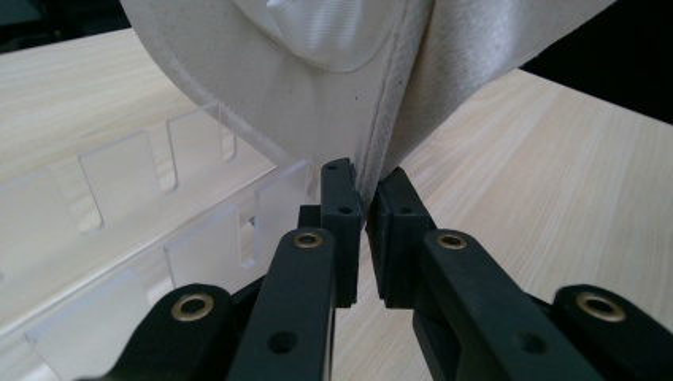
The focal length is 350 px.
measured depth of the spot at (451,24) (millimetres) = 80
spatial distance the spot at (538,145) to the cream cloth bag near (334,88) (millimetres) = 250
depth of the spot at (611,175) (millimetres) = 287
farther item, the spot at (196,248) vs the spot at (530,173) = spot at (530,173)
